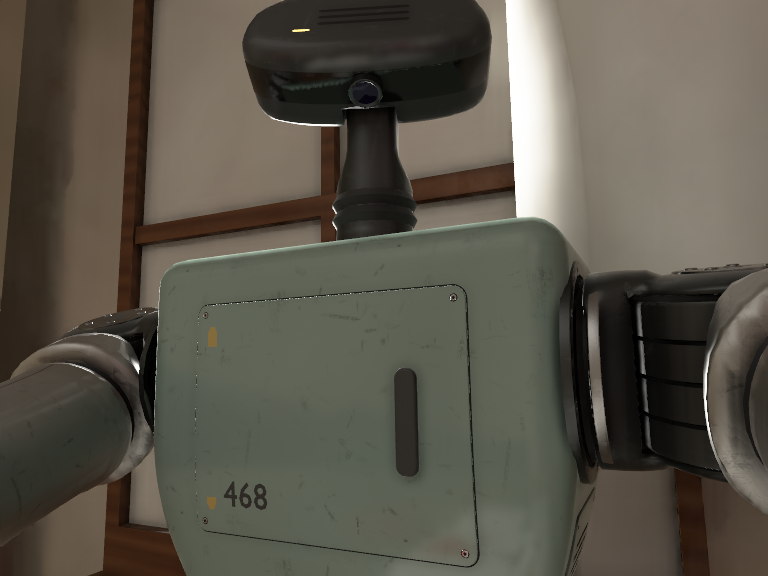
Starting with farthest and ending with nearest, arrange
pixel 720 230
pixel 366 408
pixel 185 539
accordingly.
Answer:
pixel 720 230 > pixel 185 539 > pixel 366 408

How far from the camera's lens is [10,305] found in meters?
1.679

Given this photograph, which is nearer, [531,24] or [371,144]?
[371,144]

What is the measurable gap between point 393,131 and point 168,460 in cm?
29.0

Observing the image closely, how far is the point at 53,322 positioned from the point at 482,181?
1.289 meters

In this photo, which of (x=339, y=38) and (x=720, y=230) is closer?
(x=339, y=38)

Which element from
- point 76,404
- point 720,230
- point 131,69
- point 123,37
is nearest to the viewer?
point 76,404

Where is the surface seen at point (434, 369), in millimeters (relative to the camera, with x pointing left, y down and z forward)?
(-29, 46, 323)

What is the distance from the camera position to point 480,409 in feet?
1.018

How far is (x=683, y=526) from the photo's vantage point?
2.429 feet

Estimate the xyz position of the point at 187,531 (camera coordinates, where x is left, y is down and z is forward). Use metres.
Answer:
(0.136, 0.168, 0.395)

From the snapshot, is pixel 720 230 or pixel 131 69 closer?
pixel 720 230

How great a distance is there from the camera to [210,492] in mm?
384

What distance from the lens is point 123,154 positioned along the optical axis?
1.546 meters

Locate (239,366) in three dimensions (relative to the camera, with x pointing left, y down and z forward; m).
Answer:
(0.097, 0.053, 0.383)

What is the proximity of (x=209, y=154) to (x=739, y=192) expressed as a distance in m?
1.013

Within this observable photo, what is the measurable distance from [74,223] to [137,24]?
58.3cm

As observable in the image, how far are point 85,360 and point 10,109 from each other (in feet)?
4.496

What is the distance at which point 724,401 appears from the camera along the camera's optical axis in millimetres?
231

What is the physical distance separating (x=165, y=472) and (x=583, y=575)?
654mm

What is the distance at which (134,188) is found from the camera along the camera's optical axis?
1275mm

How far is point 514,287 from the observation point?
0.310 m

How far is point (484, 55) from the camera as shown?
15.71 inches
